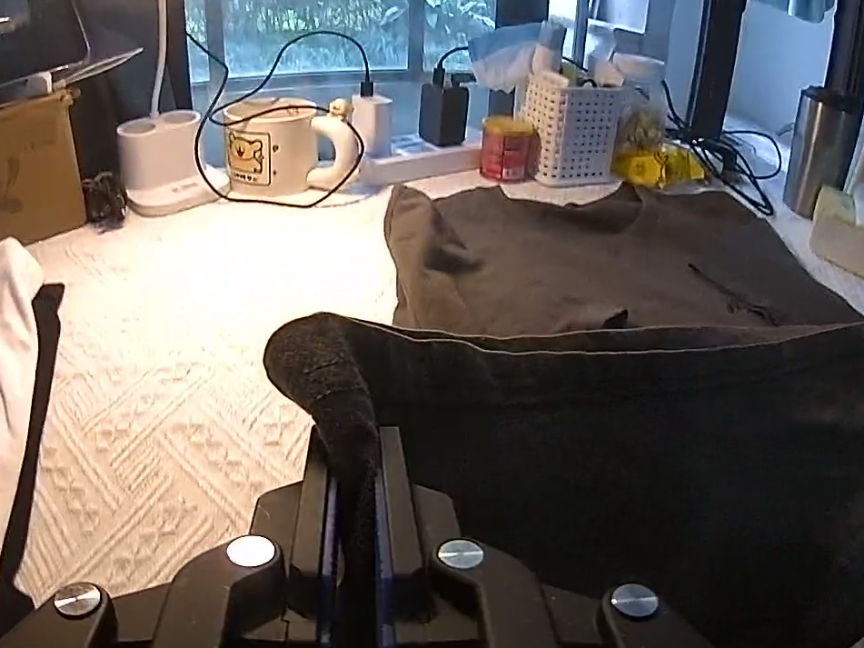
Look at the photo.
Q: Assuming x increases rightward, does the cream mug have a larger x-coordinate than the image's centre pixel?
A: no
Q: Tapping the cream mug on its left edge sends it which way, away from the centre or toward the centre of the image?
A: toward the centre
